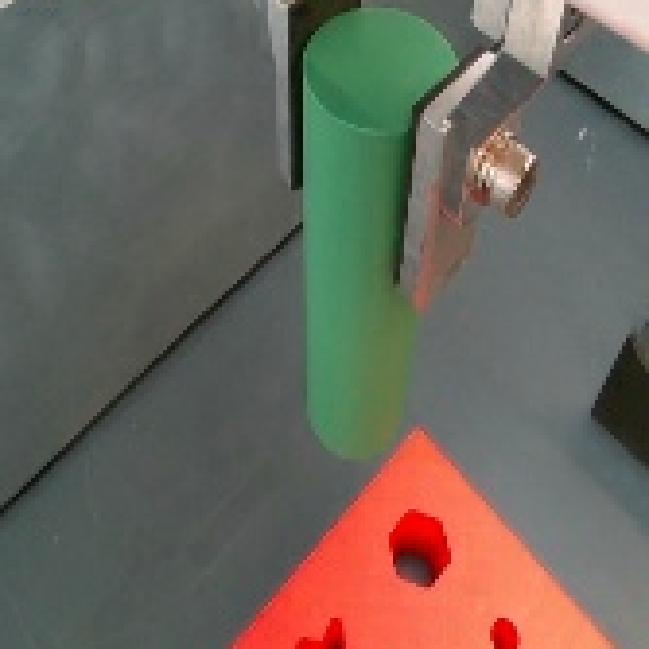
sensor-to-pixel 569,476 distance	41.2 cm
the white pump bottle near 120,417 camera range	No white pump bottle in this image
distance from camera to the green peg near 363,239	14.0 cm
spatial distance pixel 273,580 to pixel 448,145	31.4 cm
